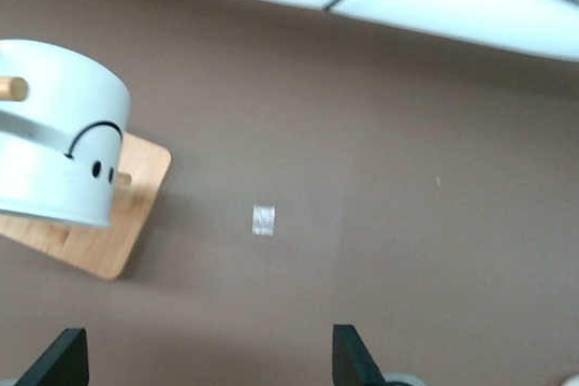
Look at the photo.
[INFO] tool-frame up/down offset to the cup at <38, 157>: up by 6.9 cm
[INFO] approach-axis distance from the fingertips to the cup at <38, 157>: 4.2 cm
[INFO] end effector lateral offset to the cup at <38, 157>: left by 8.6 cm
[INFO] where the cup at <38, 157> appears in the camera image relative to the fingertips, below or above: above
